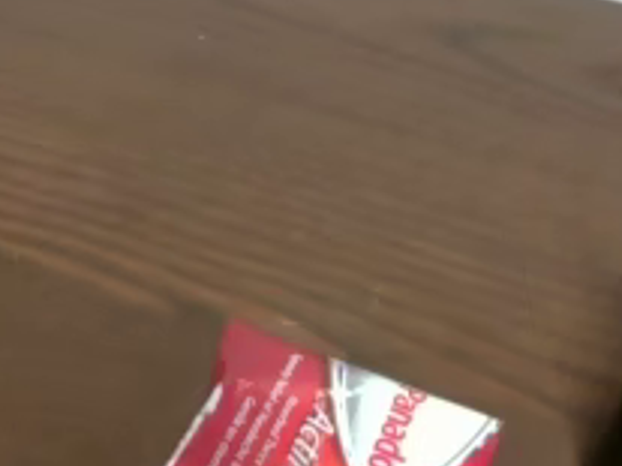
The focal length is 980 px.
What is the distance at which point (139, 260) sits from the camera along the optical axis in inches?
14.08

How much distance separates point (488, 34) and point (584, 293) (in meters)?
0.205

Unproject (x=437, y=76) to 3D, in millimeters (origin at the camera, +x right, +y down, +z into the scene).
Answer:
(64, -79, 490)

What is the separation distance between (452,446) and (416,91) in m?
0.246

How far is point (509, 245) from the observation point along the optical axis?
15.48 inches

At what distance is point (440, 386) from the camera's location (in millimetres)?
330

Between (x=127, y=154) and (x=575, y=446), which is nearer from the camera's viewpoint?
(x=575, y=446)

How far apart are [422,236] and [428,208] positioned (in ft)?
0.061

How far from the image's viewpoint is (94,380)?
313mm

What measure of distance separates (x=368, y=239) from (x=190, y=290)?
0.076 meters

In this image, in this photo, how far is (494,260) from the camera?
1.263 ft

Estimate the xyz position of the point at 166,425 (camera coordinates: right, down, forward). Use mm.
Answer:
(-44, 59, 303)

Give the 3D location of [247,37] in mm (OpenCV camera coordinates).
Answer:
(-32, -99, 493)

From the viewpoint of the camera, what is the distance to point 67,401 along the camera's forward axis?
0.305 meters

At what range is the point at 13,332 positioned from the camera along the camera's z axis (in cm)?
32.3

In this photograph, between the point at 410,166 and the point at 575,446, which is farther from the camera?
the point at 410,166

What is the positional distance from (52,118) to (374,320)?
16.9 centimetres

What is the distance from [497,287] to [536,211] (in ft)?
0.185

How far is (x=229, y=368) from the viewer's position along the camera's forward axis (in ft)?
0.895

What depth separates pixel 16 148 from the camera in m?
0.398
